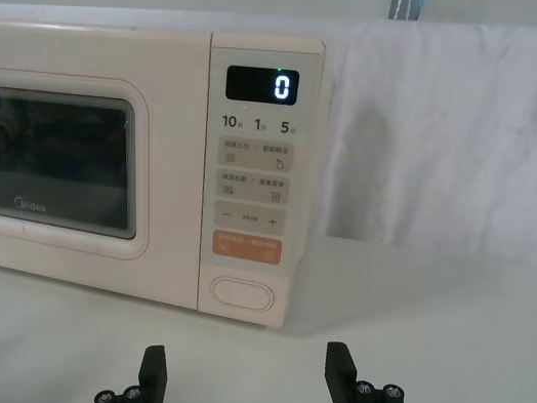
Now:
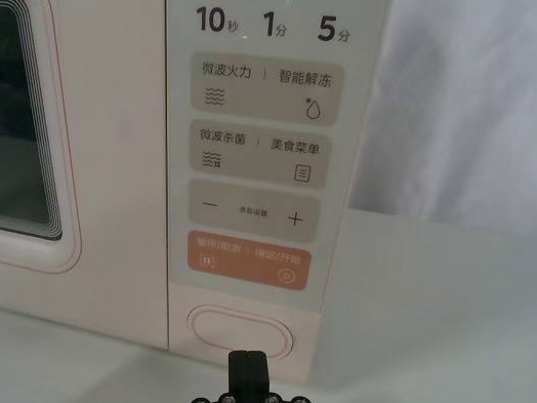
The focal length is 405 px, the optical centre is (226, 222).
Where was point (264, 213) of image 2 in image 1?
[256, 219]
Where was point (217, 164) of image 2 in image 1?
[231, 192]
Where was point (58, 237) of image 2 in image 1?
[133, 237]
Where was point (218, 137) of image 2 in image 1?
[232, 178]
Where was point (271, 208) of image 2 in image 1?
[259, 216]
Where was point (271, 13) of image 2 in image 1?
[258, 120]
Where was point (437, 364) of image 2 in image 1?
[370, 326]
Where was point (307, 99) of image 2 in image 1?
[277, 159]
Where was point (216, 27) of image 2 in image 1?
[232, 124]
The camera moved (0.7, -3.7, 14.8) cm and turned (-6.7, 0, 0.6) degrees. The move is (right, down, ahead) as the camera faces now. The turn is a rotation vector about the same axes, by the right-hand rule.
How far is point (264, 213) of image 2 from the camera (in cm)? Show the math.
Same point in image 1: (256, 219)
Lens distortion: small
Corrected for the turn = (256, 219) rotated by (6.7, 0, -0.6) degrees = (256, 171)
Shift in y = 171 − 213 = -42 px
Pixels from centre = 171 − 222 = -51 px
Depth = (focal length × move down − pixels from centre × move ahead) / shift = (405 × (-3.7) − (-51) × 14.8) / (-42) = (-1498.5 − (-754.8)) / (-42) = -743.7 / (-42) = 17.7 cm
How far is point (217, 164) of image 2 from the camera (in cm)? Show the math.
Same point in image 1: (231, 192)
Lens distortion: small
Corrected for the turn = (231, 192) rotated by (6.7, 0, -0.6) degrees = (231, 144)
Shift in y = 144 − 164 = -20 px
Pixels from centre = 144 − 222 = -78 px
Depth = (focal length × move down − pixels from centre × move ahead) / shift = (405 × (-3.7) − (-78) × 14.8) / (-20) = (-1498.5 − (-1154.4)) / (-20) = -344.1 / (-20) = 17.2 cm
